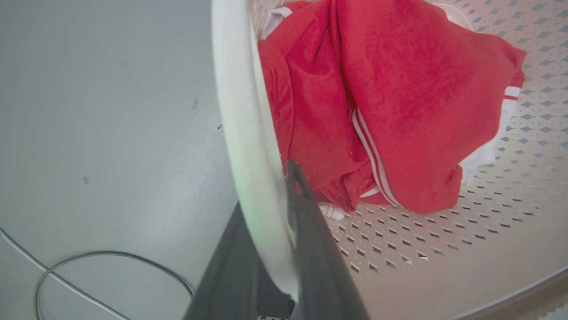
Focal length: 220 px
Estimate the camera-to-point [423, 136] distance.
199 millimeters.

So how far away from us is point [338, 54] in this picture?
220 millimeters.

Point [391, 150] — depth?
202 millimeters.

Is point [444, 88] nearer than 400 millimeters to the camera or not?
Yep.

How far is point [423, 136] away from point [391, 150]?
31 millimeters.

